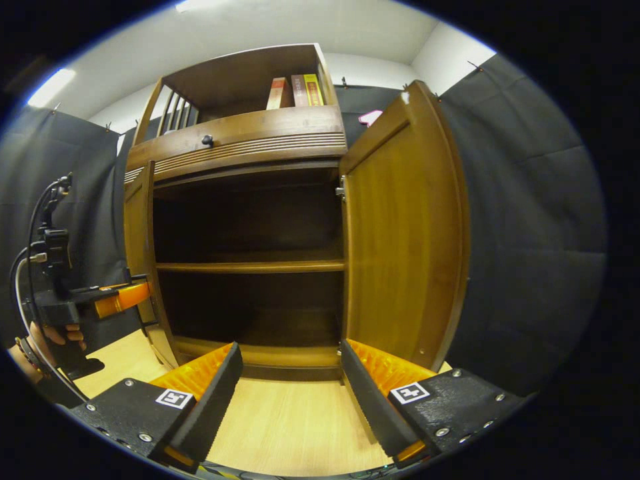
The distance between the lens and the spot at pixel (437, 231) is 145 millimetres.
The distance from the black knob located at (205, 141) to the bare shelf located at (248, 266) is 335 millimetres.
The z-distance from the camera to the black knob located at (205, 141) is 371 millimetres.
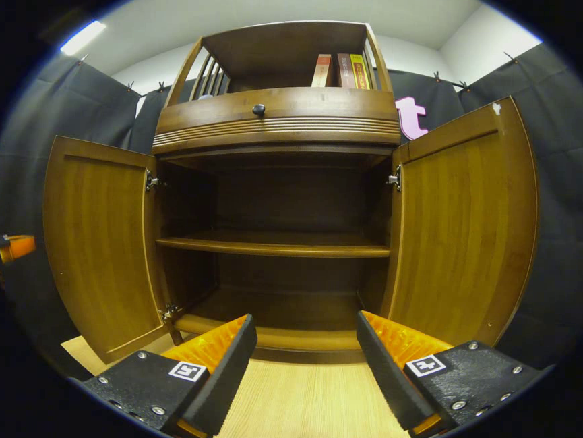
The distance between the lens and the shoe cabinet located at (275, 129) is 406 millimetres.
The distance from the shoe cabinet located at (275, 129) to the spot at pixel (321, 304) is 652 millimetres.
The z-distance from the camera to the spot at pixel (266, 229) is 817 millimetres.
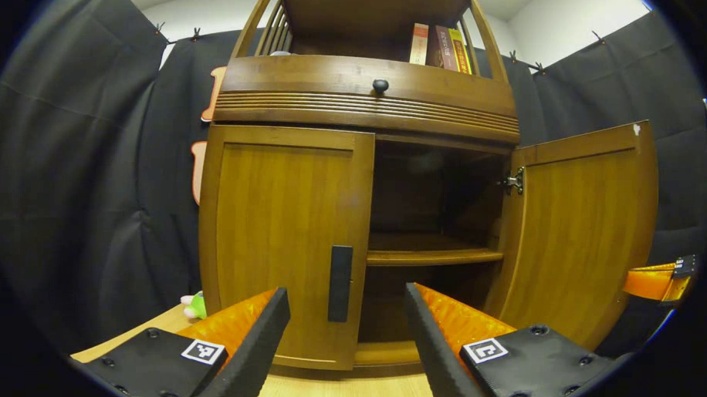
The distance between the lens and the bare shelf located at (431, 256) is 421 millimetres.
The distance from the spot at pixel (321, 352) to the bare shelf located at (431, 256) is 298 millimetres.
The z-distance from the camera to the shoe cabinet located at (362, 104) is 380 millimetres.
